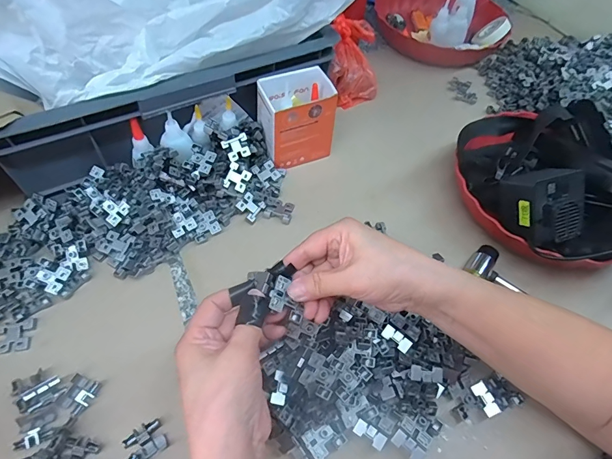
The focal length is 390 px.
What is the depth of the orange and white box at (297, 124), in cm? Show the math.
Endpoints: (298, 69), (298, 165)
True size ≈ 12.4 cm
Size in the image = 165 - 69 = 96 px
Distance from the camera = focal length * true size / size in the image = 390 * 12.4 / 96 = 50.4 cm
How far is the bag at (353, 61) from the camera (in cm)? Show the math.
Endpoints: (342, 14), (347, 109)
True size ≈ 14.7 cm
Size in the image = sqrt((347 - 342)^2 + (109 - 14)^2) = 95 px
Distance from the camera = focal length * true size / size in the image = 390 * 14.7 / 95 = 60.3 cm
